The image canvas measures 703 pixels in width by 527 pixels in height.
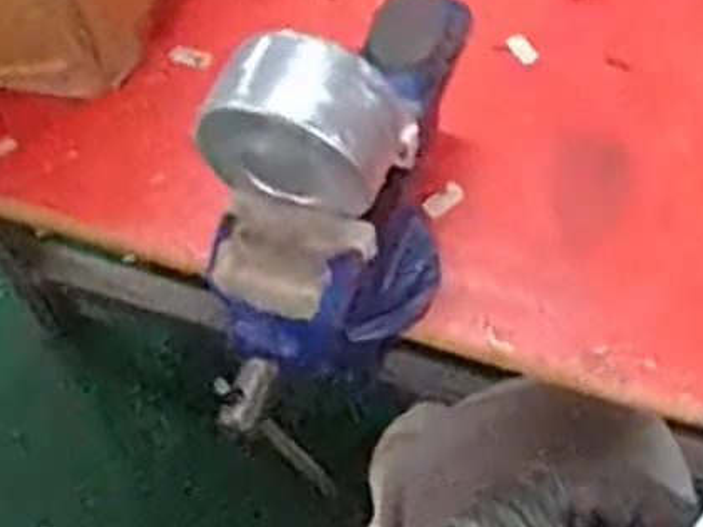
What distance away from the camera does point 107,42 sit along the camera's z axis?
0.525m

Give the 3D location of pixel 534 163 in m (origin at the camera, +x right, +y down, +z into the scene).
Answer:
(0.085, -0.047, 0.511)

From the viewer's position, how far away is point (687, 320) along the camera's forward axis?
463 millimetres

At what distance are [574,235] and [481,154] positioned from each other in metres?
0.059

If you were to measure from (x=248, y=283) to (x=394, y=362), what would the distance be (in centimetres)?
11.5

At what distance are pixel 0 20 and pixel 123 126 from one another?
0.233 ft

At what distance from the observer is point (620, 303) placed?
0.472m

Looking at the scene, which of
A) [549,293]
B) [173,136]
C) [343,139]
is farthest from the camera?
[173,136]

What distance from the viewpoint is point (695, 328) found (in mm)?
461

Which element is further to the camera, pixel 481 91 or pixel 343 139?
pixel 481 91

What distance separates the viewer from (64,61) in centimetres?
52.7

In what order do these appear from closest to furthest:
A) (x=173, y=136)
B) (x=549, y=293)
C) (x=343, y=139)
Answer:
(x=343, y=139) → (x=549, y=293) → (x=173, y=136)

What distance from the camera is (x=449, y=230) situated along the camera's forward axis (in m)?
0.493

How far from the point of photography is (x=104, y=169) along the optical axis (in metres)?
0.529

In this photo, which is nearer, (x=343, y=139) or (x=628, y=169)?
(x=343, y=139)

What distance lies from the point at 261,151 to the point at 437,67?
0.370ft

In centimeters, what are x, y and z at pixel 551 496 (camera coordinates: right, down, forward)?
(7.4, 8.6, 41.2)

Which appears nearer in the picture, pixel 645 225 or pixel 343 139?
pixel 343 139

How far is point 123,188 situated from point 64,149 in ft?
0.122

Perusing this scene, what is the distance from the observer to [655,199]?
0.494 meters

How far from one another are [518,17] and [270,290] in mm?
247

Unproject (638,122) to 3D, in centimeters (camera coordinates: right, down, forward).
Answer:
(13.6, -6.6, 51.6)

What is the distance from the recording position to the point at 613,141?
1.686ft
